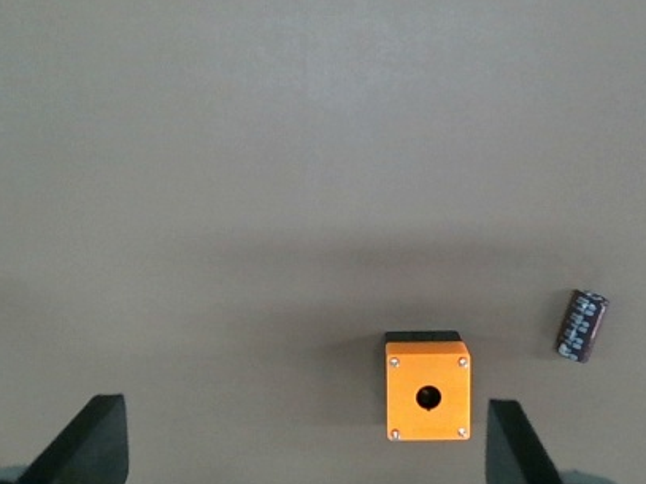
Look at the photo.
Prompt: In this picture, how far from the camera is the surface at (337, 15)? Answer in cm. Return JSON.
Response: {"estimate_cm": 54.2}

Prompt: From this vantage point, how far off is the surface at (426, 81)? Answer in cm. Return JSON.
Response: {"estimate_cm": 54.8}

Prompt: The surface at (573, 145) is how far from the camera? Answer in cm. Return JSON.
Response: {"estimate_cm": 54.9}

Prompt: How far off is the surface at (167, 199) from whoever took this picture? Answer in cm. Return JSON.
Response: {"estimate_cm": 58.5}

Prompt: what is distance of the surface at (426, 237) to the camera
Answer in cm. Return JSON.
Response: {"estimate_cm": 57.5}

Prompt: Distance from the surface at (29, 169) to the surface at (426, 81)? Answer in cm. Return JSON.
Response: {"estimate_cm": 38.2}

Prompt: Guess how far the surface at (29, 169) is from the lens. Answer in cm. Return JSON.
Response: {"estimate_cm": 58.9}

